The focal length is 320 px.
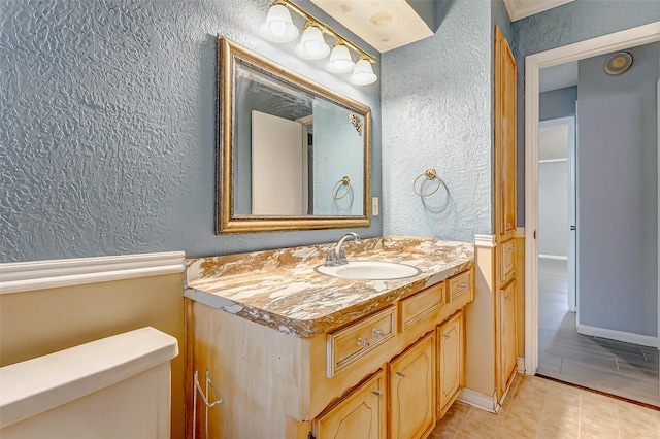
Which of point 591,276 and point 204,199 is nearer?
point 204,199

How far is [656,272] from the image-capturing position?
242 cm

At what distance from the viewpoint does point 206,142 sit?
3.69 feet

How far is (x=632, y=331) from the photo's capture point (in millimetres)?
2527

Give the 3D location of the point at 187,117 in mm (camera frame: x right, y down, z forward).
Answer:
(-481, -342, 1066)

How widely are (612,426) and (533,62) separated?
213 centimetres

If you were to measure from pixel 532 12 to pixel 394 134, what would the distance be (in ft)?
4.04

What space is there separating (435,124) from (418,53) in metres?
0.45

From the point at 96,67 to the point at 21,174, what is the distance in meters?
0.34

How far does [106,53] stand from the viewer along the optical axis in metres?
0.88

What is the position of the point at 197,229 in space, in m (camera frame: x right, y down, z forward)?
(-0.46, 0.03, 1.09)

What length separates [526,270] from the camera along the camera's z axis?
2.11m

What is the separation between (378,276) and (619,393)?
168 centimetres

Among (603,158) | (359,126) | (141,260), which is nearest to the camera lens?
(141,260)

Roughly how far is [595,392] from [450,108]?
1861 millimetres

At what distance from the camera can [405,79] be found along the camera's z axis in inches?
76.4

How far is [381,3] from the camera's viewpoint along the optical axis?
1535 millimetres

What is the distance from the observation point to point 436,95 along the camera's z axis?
6.03 ft

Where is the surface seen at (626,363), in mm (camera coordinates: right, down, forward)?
(2057, 998, 2197)

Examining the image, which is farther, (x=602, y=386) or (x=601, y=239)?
(x=601, y=239)

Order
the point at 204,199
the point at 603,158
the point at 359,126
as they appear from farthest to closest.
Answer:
the point at 603,158 > the point at 359,126 > the point at 204,199

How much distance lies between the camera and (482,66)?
1672mm

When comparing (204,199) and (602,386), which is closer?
(204,199)
